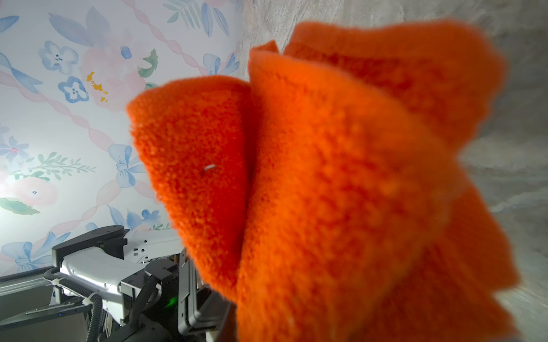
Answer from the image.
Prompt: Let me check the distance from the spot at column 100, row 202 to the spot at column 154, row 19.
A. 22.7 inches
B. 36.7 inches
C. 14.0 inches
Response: A.

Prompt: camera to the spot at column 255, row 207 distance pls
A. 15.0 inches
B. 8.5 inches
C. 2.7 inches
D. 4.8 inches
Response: C.

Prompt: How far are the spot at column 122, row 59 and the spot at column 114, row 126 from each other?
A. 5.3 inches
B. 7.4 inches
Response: B.

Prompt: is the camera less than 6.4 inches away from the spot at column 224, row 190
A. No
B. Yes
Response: B.

